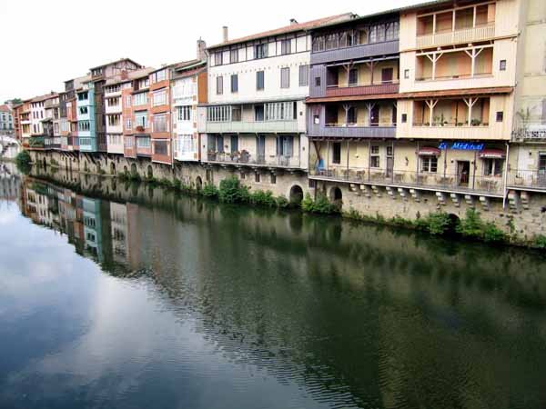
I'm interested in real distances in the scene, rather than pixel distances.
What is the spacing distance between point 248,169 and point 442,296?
27.0 meters

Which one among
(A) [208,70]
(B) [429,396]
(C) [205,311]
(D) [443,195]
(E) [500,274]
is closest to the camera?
(B) [429,396]

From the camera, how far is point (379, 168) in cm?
3488

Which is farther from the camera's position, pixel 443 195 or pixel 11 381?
pixel 443 195

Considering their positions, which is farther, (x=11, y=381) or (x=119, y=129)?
(x=119, y=129)

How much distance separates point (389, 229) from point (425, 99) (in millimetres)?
9030

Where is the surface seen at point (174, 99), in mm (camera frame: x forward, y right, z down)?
(53594, -11149, -11868)

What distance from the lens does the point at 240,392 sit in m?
14.2

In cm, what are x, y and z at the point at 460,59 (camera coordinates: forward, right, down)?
(2948, 1167, -902)

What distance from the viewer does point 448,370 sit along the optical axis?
49.5 feet

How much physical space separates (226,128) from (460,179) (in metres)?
24.0

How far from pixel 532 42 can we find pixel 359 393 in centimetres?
2280

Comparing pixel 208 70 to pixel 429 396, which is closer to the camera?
pixel 429 396

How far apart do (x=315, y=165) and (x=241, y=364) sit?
25175 millimetres

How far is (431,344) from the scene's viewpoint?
663 inches

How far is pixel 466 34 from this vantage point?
28.1m

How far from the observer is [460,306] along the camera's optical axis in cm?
2031

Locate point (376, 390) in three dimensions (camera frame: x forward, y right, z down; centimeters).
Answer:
(1409, 307, 553)

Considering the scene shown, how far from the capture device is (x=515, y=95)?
26984 mm

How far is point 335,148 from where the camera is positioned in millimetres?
38281

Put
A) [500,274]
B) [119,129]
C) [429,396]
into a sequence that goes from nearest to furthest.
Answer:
[429,396] → [500,274] → [119,129]

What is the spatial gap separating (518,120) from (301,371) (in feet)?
67.3

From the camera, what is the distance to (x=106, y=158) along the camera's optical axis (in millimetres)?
77125
